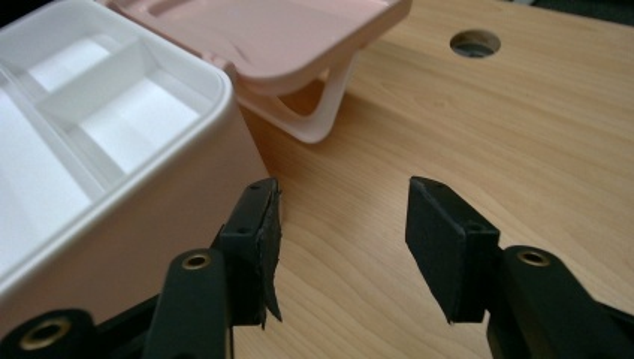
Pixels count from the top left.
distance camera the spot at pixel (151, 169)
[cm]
approx. 13.7cm
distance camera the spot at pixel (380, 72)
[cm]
approx. 34.1cm
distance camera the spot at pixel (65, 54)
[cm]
approx. 25.5cm
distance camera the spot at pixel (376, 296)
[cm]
approx. 21.9cm
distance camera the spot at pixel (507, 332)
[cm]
approx. 6.5cm
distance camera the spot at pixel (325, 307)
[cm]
approx. 22.1cm
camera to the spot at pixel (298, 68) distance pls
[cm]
approx. 18.7cm
